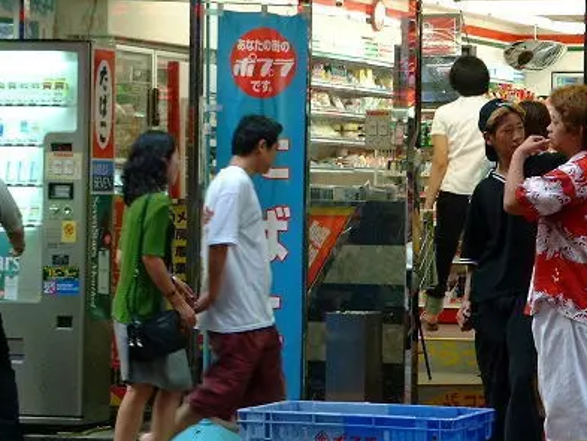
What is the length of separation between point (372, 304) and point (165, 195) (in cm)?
207

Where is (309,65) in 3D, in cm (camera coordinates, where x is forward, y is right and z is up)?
(1106, 10, 92)

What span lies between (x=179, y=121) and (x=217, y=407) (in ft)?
8.34

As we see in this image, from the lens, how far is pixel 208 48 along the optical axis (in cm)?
1117

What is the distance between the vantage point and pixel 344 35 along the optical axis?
1099 cm

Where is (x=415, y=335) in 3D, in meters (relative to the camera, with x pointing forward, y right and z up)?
(10.99, 0.72, -0.68)

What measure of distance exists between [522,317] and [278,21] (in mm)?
3095

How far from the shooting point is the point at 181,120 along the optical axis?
37.1 ft

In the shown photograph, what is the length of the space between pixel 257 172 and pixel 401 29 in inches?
74.6

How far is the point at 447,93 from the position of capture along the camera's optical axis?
36.7 ft

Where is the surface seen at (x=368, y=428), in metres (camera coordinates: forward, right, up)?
(5.96, 0.24, -0.67)

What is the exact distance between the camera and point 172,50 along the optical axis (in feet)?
36.8

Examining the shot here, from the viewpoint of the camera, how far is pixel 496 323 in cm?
889

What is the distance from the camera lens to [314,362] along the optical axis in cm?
1116

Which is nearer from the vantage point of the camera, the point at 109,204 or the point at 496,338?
the point at 496,338

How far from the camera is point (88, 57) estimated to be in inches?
440

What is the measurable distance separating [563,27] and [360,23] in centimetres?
120

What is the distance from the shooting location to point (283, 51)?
1104cm

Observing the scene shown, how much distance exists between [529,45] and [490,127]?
2582 mm

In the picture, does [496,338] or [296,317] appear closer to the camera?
[496,338]
